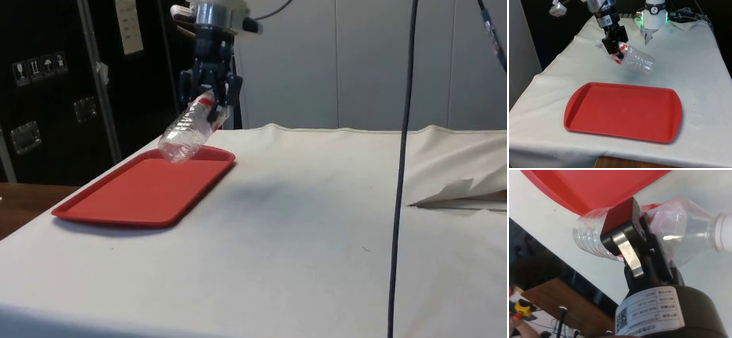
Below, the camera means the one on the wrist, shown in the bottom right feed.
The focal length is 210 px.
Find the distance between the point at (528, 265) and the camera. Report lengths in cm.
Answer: The depth is 162.4 cm.
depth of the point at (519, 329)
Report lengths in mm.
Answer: 1494 mm, roughly.
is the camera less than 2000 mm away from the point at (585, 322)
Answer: Yep
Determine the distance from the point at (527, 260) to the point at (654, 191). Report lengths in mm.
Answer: It comes to 1460 mm.
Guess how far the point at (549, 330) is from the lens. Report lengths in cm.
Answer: That's 149.8 cm.
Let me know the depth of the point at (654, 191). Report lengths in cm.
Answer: Depth: 37.8 cm.
